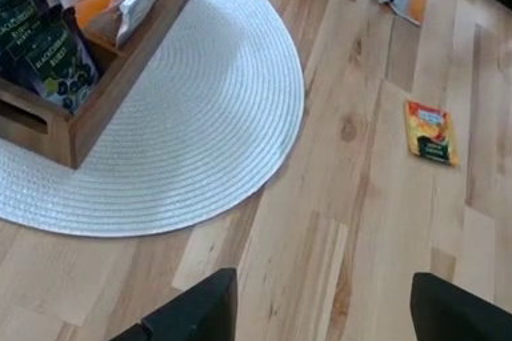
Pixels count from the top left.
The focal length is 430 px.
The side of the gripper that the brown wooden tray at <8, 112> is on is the left.
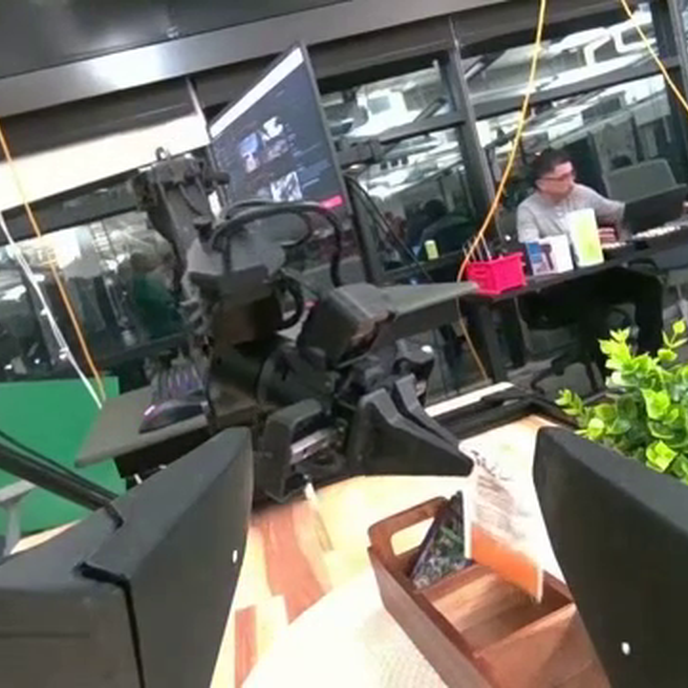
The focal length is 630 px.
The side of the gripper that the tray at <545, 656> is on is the right.
